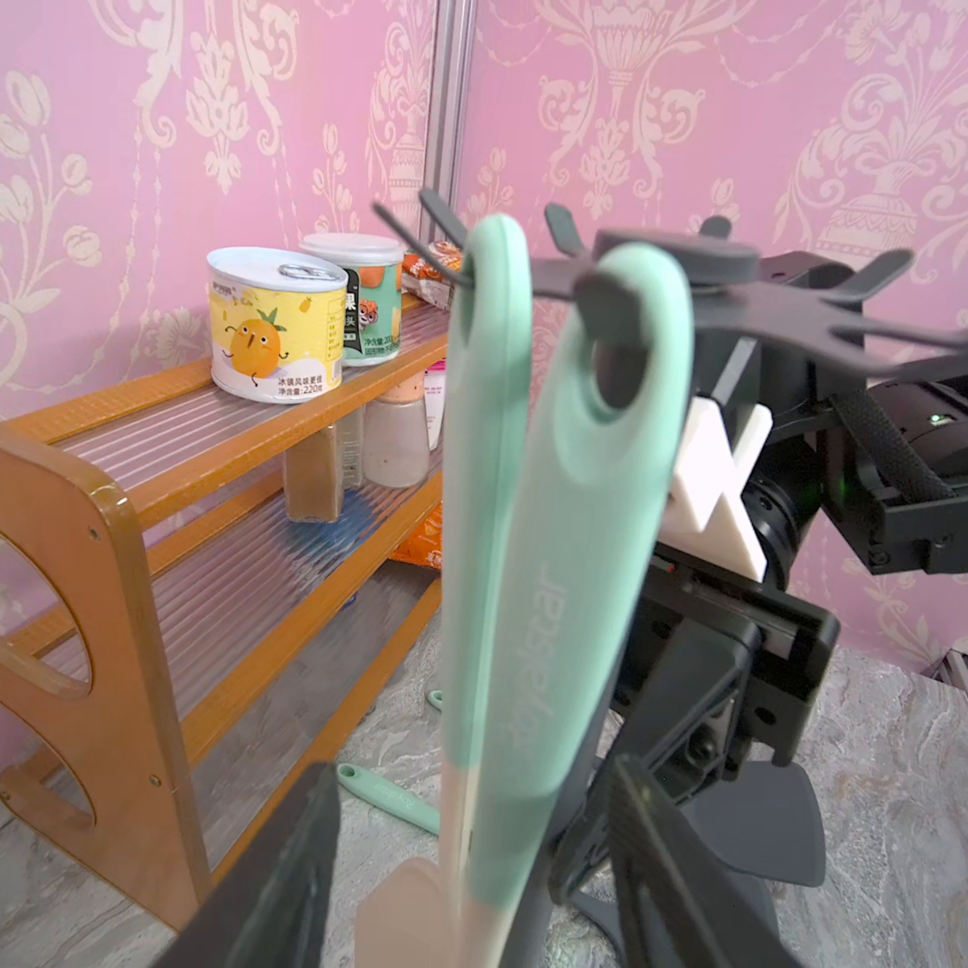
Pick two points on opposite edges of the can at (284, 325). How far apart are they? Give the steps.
Actual size ≈ 6.8 cm
Endpoints: (211, 325), (342, 325)
Size in the image = 342 - 211 = 131 px
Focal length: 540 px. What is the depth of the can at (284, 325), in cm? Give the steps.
Distance from the camera = focal length * actual size / size in the image = 540 * 6.8 / 131 = 28.0 cm
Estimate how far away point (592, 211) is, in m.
0.642
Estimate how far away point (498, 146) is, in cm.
65.8
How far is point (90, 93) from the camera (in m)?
0.328
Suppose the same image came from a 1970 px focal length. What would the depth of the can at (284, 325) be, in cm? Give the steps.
Distance from the camera = focal length * actual size / size in the image = 1970 * 6.8 / 131 = 102.3 cm
